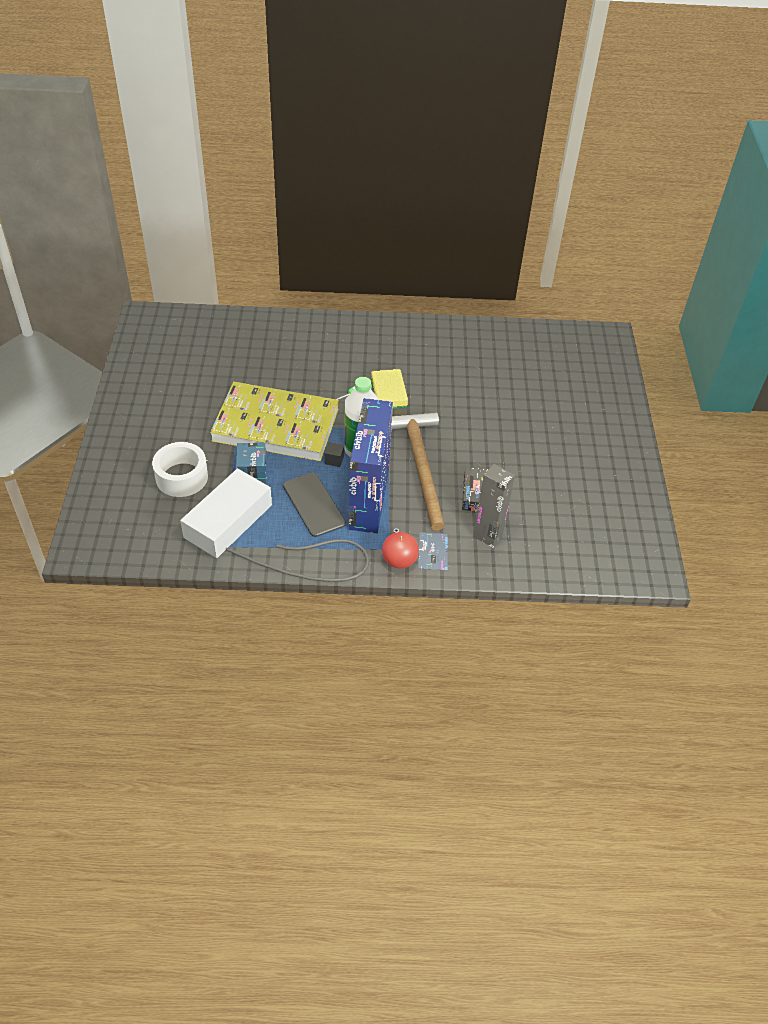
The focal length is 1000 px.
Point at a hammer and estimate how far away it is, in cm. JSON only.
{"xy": [422, 460], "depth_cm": 198.9}
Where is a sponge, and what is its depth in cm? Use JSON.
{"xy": [390, 387], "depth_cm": 212.3}
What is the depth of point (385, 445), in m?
1.793
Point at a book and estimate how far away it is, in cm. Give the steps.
Location: (276, 420)
Opposite edges: (220, 410), (330, 430)
Size in the image = sqrt((330 - 220)**2 + (430 - 410)**2) = 112 px
True size ~ 23.4 cm
Depth = focal length * true size / size in the image = 1000 * 23.4 / 112 = 208.9 cm
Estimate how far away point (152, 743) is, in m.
2.566
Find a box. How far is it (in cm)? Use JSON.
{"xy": [493, 505], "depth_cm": 180.3}
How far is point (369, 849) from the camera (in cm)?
240.9
